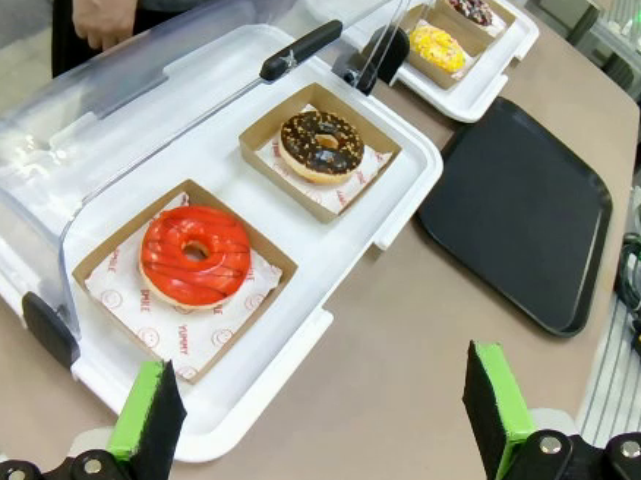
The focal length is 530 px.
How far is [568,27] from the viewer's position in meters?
1.570

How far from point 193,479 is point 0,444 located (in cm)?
15.3

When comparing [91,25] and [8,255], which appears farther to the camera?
[91,25]

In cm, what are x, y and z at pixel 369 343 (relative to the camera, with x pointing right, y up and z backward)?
(4.6, -9.7, -48.9)

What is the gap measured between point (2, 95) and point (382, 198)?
146.8 cm

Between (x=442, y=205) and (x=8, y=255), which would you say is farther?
(x=442, y=205)

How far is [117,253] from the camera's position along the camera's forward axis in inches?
17.07

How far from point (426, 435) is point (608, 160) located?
2.040 ft

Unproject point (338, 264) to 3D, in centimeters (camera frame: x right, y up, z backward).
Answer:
(1.8, -2.3, -50.6)

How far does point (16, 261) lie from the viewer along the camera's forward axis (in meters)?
0.365

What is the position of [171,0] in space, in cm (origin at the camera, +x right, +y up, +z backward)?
(-21.6, 35.0, -70.2)

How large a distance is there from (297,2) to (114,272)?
295 mm

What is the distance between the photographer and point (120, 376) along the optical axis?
0.371m

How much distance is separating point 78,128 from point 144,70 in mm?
77

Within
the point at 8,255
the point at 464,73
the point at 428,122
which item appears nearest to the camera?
the point at 8,255

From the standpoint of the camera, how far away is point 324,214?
511mm

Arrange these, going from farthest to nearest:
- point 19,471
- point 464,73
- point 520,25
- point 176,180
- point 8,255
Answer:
point 520,25 > point 464,73 > point 176,180 > point 8,255 > point 19,471

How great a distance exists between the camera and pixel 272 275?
1.548 ft

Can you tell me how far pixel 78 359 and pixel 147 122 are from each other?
185 millimetres

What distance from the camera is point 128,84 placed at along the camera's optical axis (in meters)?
0.342

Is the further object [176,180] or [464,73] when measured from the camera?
[464,73]

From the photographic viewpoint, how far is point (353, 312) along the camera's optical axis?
50.0 centimetres

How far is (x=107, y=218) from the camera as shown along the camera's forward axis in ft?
1.468
